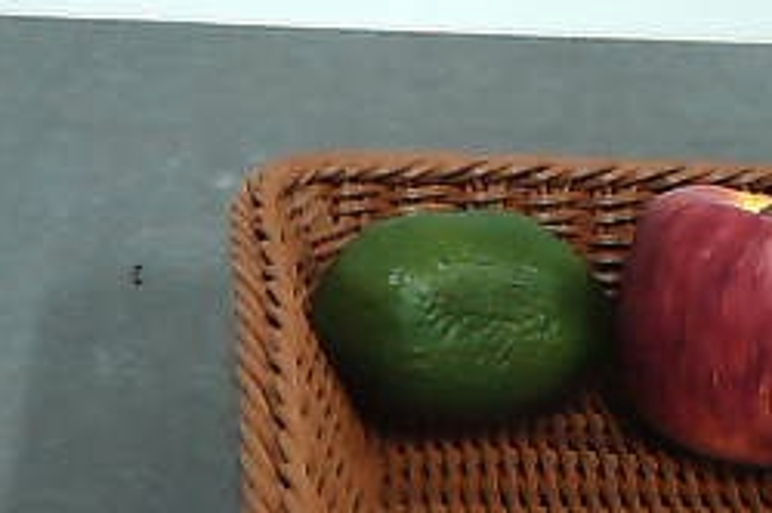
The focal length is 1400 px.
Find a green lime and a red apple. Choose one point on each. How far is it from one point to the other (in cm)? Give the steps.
Green lime: at (467, 319), depth: about 35.5 cm
Red apple: at (755, 313), depth: about 34.1 cm
Difference in the image plane: about 6.9 cm
Depth difference = 35.5 - 34.1 = 1.4 cm
Distance = sqrt(difference in the image plane^2 + depth difference^2) = sqrt(6.9^2 + 1.4^2) = 7.0 cm
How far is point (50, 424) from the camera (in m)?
0.391
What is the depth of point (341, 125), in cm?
61.2
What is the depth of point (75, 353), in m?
0.427
